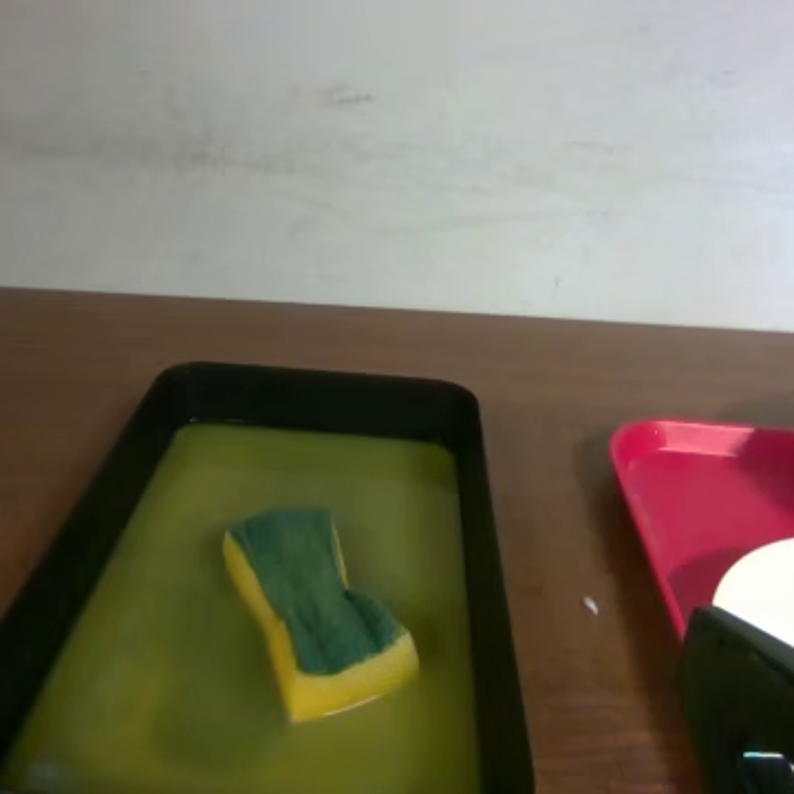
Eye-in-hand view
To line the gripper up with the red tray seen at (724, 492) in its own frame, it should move 225 mm to the right and 157 mm down.
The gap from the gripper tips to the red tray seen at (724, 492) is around 388 mm.
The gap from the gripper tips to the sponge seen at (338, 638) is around 189 mm.
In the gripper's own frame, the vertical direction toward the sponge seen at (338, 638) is down.
